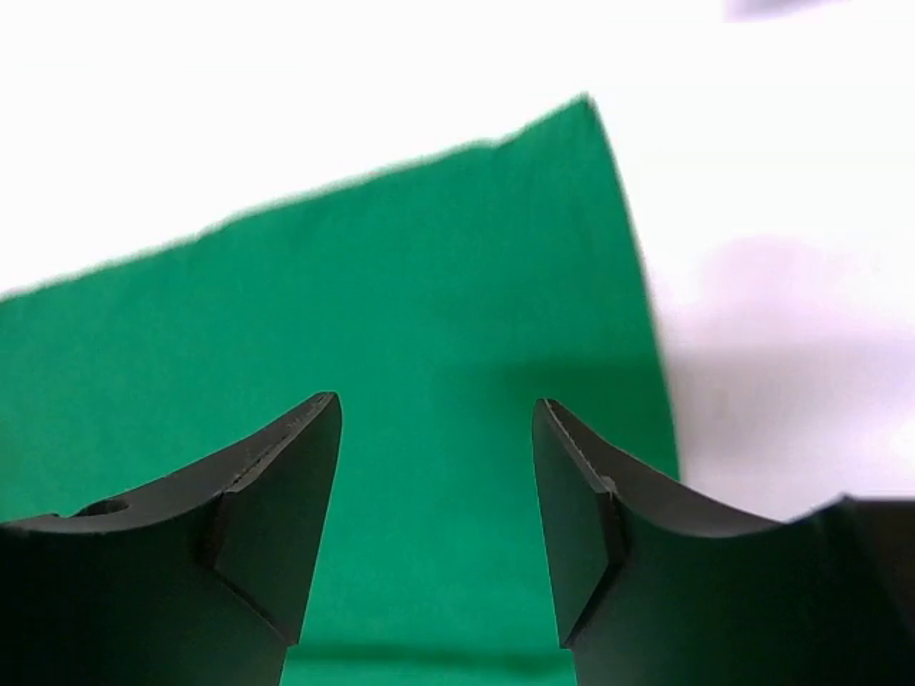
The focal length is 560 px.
From the fingertips, the distance to the cloth at (429,286) comes to 8 cm.
